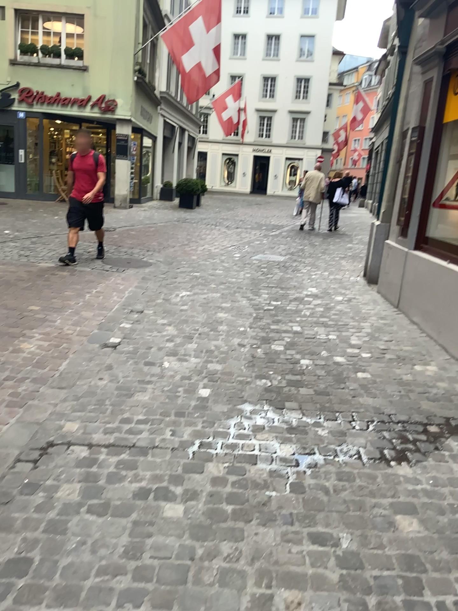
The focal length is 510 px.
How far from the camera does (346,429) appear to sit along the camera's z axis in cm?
278

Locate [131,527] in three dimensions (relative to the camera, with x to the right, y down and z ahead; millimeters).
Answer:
(-370, 872, 1936)

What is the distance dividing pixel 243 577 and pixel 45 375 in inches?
80.8

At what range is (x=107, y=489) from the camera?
2160mm

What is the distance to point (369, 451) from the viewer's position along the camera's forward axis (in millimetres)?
2572

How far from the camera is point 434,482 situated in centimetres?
229

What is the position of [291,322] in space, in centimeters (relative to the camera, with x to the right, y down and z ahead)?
(57, 21, 462)

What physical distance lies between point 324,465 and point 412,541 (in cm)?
57

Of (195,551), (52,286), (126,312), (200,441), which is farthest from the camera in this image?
(52,286)

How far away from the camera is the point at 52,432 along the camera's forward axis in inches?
102

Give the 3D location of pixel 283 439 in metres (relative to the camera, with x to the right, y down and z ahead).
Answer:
(0.29, 0.73, 2.65)

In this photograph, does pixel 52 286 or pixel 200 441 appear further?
pixel 52 286

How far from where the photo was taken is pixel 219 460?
94.9 inches

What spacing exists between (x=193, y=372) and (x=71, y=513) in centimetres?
155

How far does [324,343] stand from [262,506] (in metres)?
2.24

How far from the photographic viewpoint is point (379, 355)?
4.04 m

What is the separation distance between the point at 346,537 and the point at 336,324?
9.36ft

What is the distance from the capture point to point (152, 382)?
3.28 meters

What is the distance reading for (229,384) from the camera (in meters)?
3.30

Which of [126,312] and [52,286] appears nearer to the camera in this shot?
[126,312]

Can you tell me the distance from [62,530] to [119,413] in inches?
37.7

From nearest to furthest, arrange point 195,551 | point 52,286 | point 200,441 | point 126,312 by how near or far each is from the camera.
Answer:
point 195,551
point 200,441
point 126,312
point 52,286
